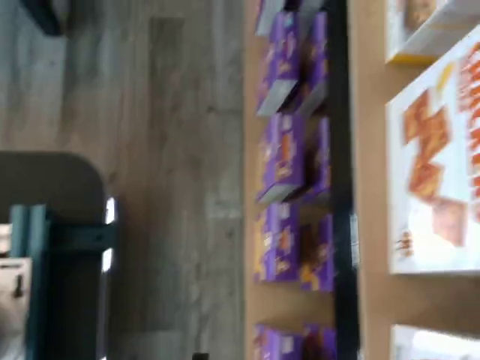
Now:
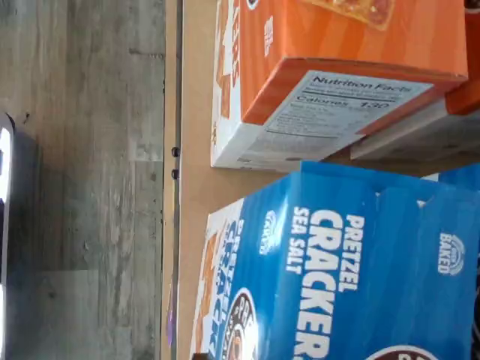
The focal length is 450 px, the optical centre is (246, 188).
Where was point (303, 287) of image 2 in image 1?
out of view
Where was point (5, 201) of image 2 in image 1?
[107, 269]
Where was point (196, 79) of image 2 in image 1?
[371, 182]
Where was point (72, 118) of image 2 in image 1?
[153, 177]
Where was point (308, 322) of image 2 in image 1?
out of view
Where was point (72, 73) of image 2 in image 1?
[153, 133]
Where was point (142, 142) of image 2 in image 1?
[219, 199]
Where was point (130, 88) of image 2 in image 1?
[208, 146]
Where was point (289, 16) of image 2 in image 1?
out of view
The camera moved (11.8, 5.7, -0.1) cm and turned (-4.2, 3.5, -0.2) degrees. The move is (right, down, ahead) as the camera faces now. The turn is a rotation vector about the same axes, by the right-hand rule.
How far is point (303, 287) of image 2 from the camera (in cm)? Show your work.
Same point in image 1: out of view, so can't triangulate
Depth ≈ 14.2 cm
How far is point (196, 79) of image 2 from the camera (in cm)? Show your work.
Same point in image 1: (371, 182)
Lens distortion: small
Corrected for the turn = (371, 182) rotated by (4.2, -3.5, 0.2) degrees = (342, 150)
Disparity in x = 342 − 196 = 146 px
Pixels from centre = 342 − 246 = 96 px
Depth = (focal length × move right − pixels from centre × move ahead) / disparity = (450 × 11.8 − 96 × (-0.1)) / 146 = (5310 − (-9.6)) / 146 = 5319.6 / 146 = 36.4 cm
